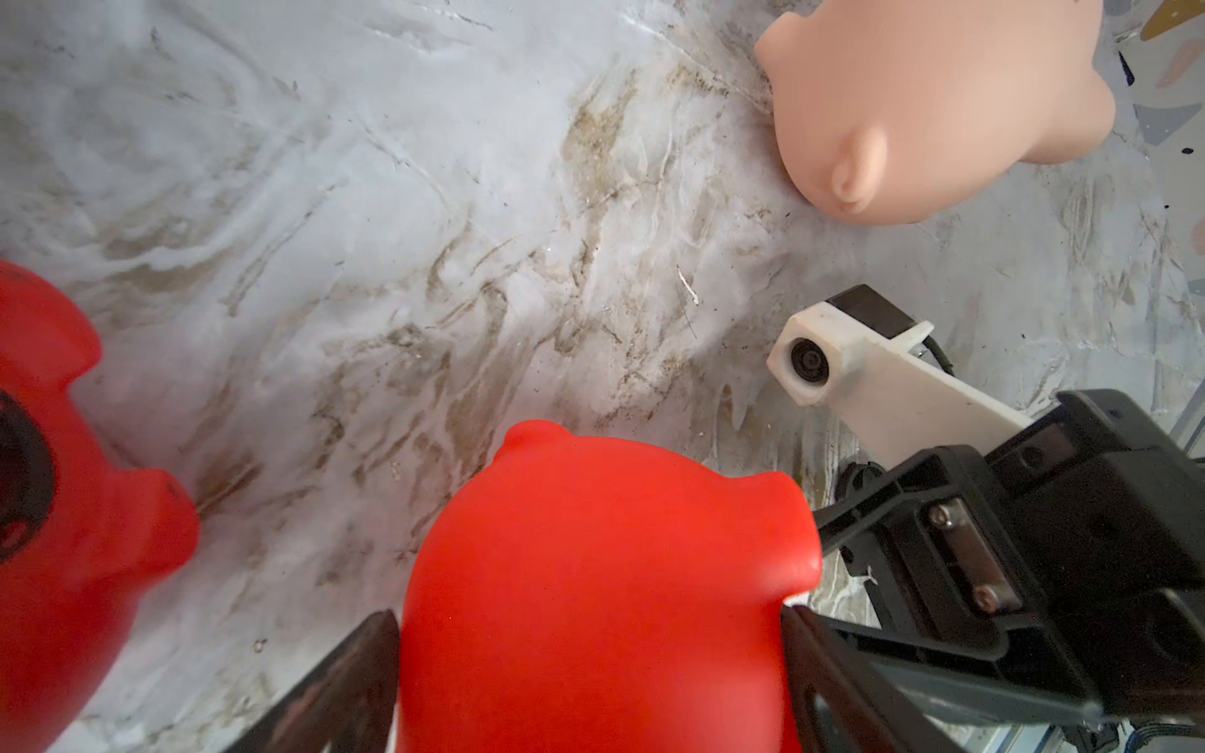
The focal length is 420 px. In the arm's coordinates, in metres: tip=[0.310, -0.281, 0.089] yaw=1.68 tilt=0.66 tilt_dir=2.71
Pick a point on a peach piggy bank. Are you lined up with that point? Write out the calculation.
Peach piggy bank: pixel (933, 110)
Where the gripper would land if it went straight down: (595, 631)
Offset right in the image ≈ 0.126 m
Offset up in the image ≈ 0.147 m
Image right, in the arm's axes = (cos(yaw), sin(yaw)) = (cos(1.68), sin(1.68)) = (-0.109, 0.994)
Image up, in the arm's axes = (-sin(yaw), cos(yaw)) = (-0.994, -0.109)
Move = offset right × image right + offset up × image up = 0.126 × (-0.109, 0.994) + 0.147 × (-0.994, -0.109) = (-0.160, 0.109) m
Target = tip + move = (0.310, -0.281) + (-0.160, 0.109) = (0.150, -0.172) m
Length of the move = √((-0.160)² + 0.109²) = 0.194 m
Lined up (within 0.02 m)? 0.194 ≥ 0.02, so no
